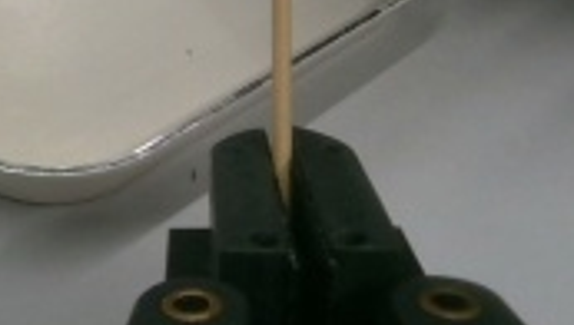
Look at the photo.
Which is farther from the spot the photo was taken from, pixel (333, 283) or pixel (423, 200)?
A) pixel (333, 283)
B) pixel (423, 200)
B
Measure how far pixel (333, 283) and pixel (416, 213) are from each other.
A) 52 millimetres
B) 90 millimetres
B
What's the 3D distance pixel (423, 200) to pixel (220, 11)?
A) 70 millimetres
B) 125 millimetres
A
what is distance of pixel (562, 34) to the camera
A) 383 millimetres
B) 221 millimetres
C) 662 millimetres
B
